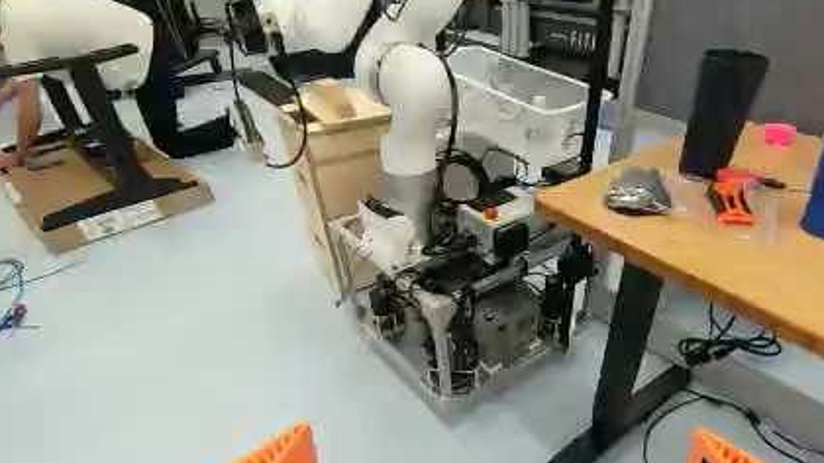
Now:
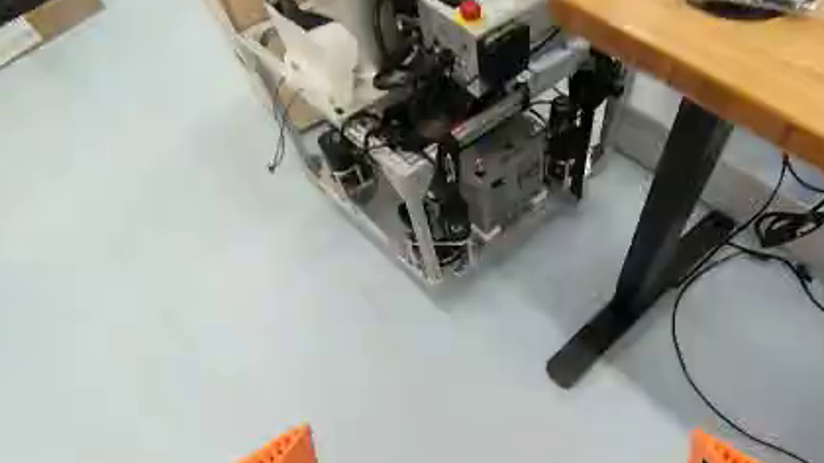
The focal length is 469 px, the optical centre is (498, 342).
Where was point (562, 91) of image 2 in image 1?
[552, 269]
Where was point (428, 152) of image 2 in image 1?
[454, 294]
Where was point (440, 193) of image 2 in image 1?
[457, 335]
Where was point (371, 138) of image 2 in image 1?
[414, 284]
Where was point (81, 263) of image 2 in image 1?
[154, 374]
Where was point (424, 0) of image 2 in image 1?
[461, 207]
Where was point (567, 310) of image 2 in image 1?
[554, 435]
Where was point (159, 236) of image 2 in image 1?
[224, 358]
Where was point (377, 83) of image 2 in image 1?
[424, 252]
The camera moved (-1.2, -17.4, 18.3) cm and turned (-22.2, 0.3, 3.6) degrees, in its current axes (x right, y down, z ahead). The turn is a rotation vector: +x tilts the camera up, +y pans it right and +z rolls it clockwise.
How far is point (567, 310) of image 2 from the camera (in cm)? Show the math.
In image 1: (554, 435)
Lens distortion: small
Without the rotation = (554, 435) rotated by (22.2, -0.3, -3.6) degrees = (551, 247)
Parallax in y = 247 - 310 = -63 px
Pixels from centre = 247 - 342 = -95 px
Depth = (focal length * move down - pixels from centre * move ahead) / parallax = (469 * (-17.4) - (-95) * 18.3) / (-63) = (-8160.6 - (-1738.5)) / (-63) = -6422.1 / (-63) = 101.9 cm
